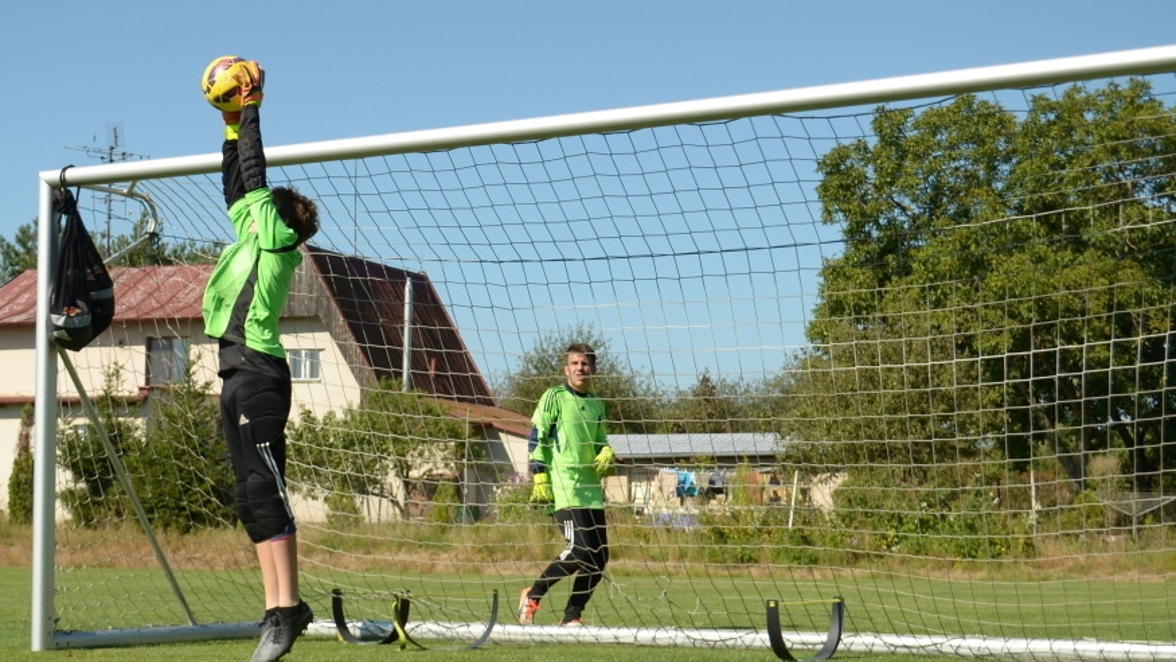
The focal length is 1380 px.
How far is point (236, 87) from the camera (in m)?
6.168
